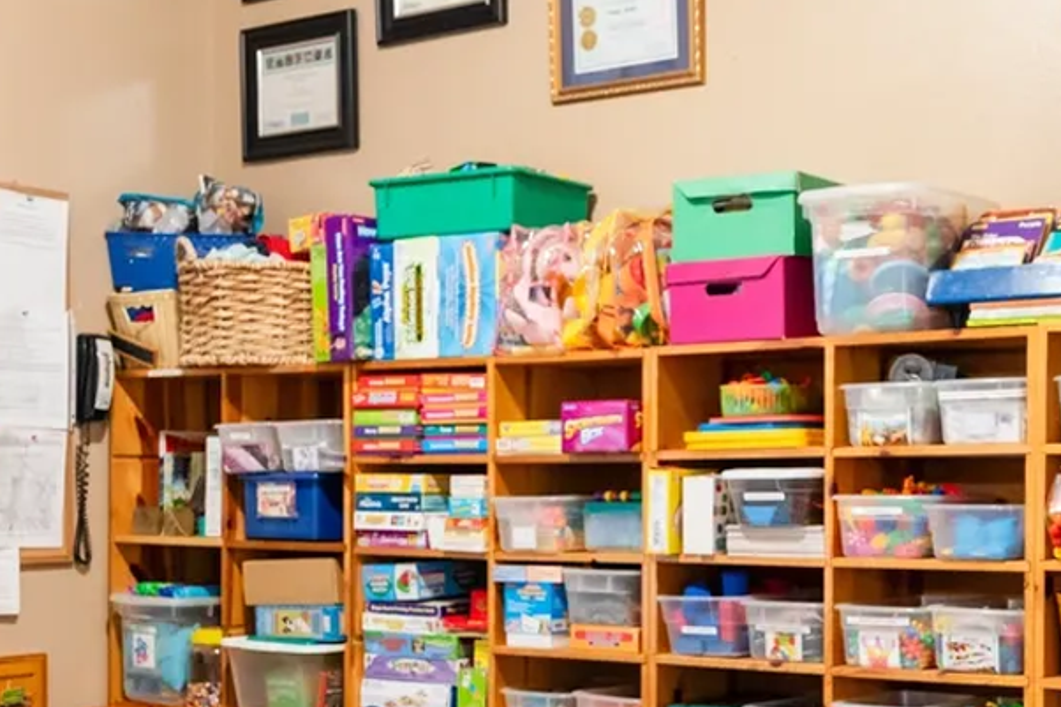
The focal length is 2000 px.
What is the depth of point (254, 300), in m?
4.50
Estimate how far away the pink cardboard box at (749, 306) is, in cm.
376.6
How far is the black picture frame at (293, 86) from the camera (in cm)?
486.7
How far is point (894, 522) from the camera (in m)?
3.60
